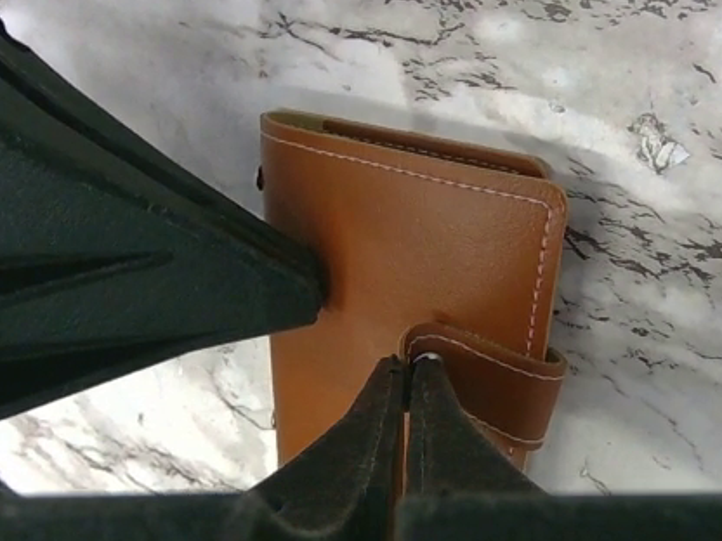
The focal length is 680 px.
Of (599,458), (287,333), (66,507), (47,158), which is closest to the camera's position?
(66,507)

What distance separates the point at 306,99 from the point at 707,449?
0.12m

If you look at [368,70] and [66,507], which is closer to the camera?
[66,507]

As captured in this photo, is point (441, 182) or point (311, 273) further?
point (311, 273)

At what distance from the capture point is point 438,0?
0.14 meters

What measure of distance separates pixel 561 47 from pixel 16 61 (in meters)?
0.10

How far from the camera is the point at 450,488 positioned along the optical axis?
79mm

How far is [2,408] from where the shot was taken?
139mm

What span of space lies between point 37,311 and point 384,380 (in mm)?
71

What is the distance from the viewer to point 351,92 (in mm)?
162

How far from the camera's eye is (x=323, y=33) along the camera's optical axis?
0.16m

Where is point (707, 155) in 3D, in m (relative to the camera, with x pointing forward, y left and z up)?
(0.119, -0.064, 0.021)

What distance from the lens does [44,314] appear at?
0.470 ft

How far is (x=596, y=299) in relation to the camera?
0.14 meters

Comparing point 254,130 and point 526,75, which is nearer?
point 526,75

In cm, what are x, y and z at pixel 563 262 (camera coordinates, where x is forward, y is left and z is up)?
(14.3, -4.4, 0.2)

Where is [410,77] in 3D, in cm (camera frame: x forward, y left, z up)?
(15.1, -1.1, 4.3)

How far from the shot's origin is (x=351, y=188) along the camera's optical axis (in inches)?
5.98

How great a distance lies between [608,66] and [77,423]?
263mm

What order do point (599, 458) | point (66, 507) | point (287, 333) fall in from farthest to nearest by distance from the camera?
point (287, 333) > point (599, 458) > point (66, 507)

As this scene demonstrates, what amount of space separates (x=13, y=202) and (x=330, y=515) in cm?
9.2

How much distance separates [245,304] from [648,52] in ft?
0.32

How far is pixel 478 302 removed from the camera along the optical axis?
0.14 metres
